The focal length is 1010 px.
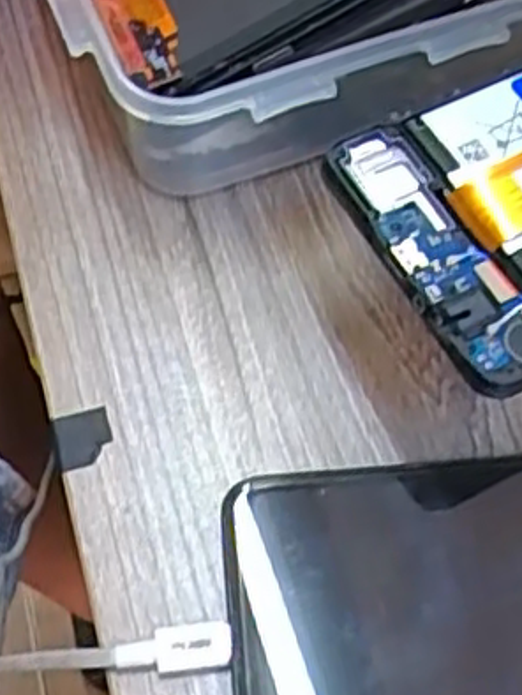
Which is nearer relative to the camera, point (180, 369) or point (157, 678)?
point (157, 678)

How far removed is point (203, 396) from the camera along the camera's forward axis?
27.5 cm

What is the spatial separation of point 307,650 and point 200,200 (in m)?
0.130

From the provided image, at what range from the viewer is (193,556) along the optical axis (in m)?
0.256

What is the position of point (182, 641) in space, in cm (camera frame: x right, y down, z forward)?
(-1.8, 6.7, 24.2)

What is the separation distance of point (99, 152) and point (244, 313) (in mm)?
72

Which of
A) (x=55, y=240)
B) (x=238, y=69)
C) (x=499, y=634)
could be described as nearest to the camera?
(x=499, y=634)

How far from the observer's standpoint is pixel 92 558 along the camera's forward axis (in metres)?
0.256

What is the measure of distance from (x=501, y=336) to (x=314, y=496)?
0.209 ft

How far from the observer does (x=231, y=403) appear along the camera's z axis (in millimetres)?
273

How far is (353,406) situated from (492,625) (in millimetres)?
65

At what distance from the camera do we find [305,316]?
28.5 cm

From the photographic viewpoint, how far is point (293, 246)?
29.6cm

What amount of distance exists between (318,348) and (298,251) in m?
0.032

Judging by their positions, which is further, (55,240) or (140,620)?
(55,240)

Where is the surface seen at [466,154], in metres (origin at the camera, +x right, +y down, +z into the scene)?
(0.049, -0.046, 0.241)

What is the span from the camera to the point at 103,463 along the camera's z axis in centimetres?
26.6

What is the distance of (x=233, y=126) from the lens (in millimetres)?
279

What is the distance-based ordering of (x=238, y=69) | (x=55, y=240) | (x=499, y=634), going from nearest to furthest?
1. (x=499, y=634)
2. (x=238, y=69)
3. (x=55, y=240)

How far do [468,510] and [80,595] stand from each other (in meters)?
0.574

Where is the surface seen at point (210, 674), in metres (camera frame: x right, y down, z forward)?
(-0.012, 0.076, 0.246)

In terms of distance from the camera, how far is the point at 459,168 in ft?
0.787

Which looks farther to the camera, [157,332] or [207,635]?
[157,332]
